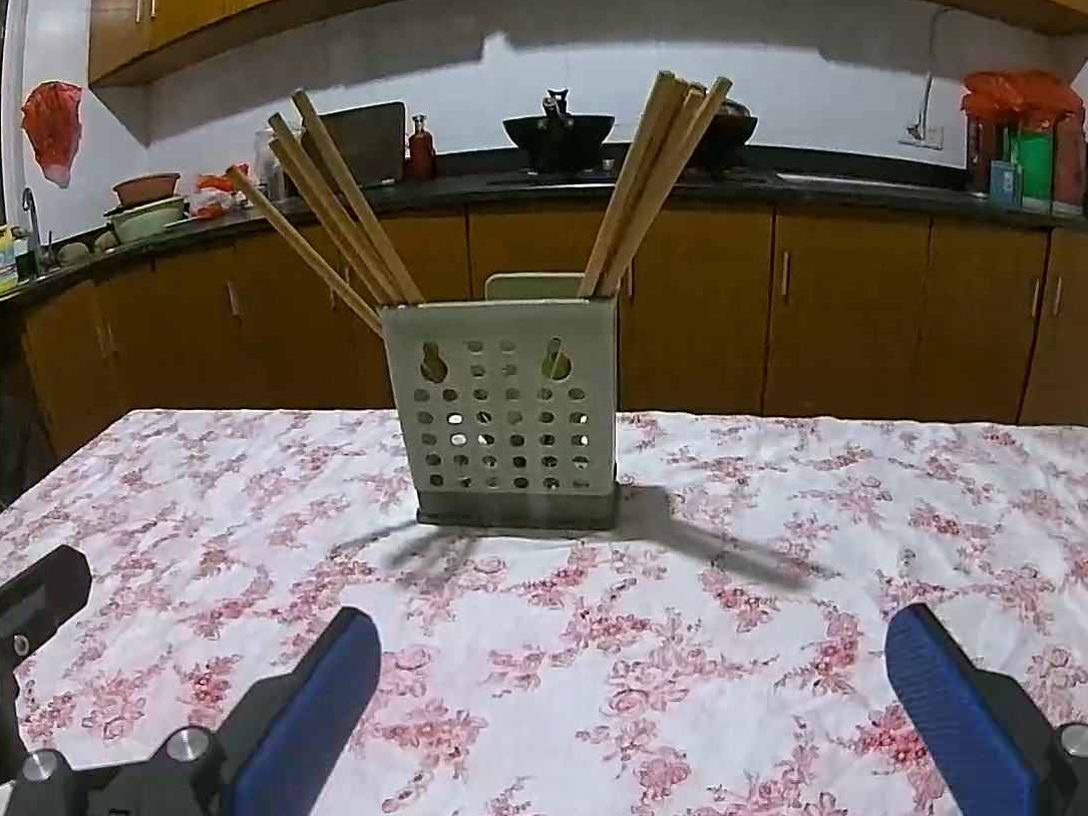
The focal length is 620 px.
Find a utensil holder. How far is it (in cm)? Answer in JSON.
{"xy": [507, 380], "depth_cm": 33.1}
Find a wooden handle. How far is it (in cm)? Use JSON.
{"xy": [329, 153], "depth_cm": 24.3}
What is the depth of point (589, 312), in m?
0.310
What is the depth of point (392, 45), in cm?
167.7
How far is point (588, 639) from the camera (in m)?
0.289
